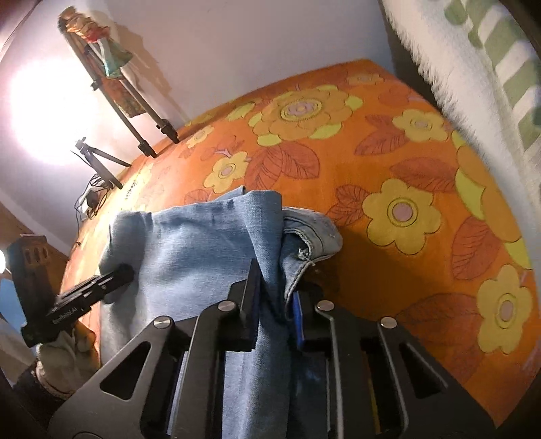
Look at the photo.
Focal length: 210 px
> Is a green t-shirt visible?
no
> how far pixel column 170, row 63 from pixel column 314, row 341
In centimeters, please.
53.4 cm
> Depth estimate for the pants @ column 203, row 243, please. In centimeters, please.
15.3 cm
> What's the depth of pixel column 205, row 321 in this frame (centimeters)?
6.7 cm
